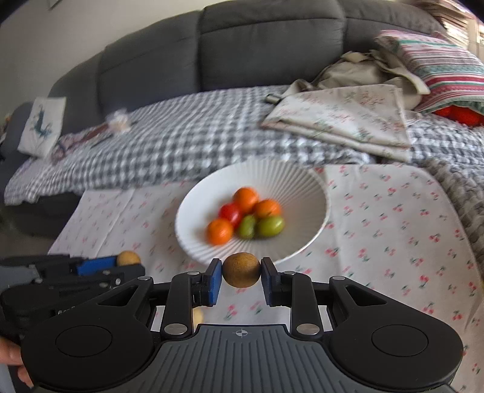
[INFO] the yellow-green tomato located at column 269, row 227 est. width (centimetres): 2.6
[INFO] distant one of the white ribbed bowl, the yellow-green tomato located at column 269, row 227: white ribbed bowl
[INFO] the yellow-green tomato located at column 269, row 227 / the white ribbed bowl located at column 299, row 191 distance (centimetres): 8.3
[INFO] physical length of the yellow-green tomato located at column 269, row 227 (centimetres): 3.7
